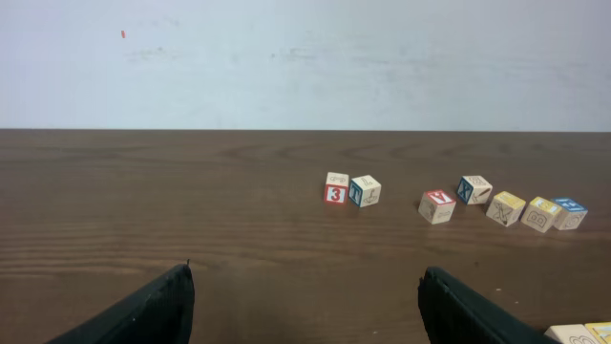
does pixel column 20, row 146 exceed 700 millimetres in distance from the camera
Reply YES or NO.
NO.

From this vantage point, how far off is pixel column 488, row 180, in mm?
500 millimetres.

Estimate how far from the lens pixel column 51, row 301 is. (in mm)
266 millimetres.

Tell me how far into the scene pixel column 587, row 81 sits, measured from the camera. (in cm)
65.5 centimetres.

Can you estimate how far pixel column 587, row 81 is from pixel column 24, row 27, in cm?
105.0 centimetres.

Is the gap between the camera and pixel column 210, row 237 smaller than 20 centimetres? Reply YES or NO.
NO.

